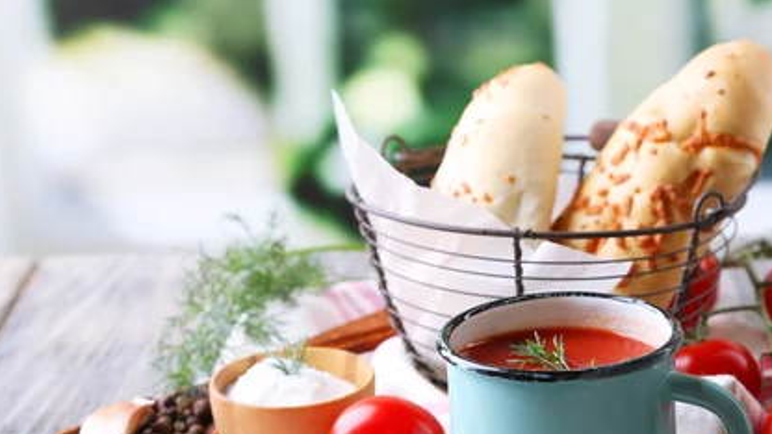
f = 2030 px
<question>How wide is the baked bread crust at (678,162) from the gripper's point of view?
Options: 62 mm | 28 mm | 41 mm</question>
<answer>62 mm</answer>
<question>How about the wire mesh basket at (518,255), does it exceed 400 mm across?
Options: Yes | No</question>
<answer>No</answer>
